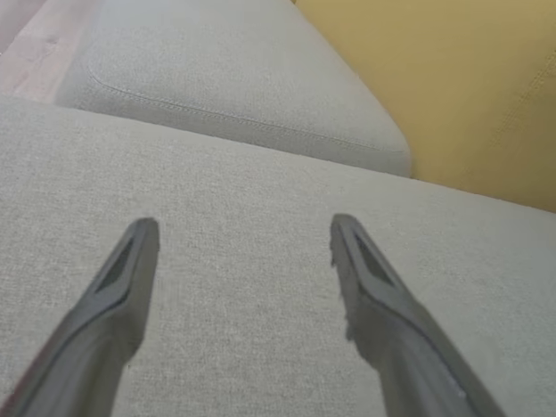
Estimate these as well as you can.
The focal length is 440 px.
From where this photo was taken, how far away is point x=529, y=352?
33.8 centimeters
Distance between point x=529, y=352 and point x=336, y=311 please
15.8 centimeters
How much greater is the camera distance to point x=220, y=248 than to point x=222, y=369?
6.9 centimeters
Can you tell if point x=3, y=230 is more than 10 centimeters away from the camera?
Yes
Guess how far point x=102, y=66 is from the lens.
57.3 centimeters
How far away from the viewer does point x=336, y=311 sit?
29.8 centimeters
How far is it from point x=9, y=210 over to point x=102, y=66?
37.1 centimeters
